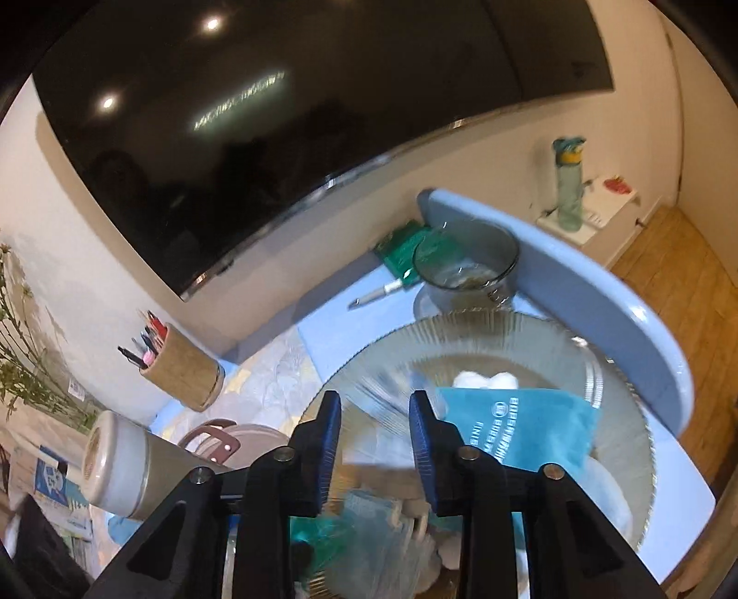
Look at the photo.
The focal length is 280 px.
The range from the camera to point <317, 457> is 8.2 cm.
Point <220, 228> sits 25.5 cm from the camera.
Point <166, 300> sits 35.6 cm from the camera.
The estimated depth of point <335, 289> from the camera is 43.7 cm.
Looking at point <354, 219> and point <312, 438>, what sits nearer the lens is point <312, 438>.
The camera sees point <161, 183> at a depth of 19.9 cm.
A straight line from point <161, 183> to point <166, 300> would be 21.7 cm long.
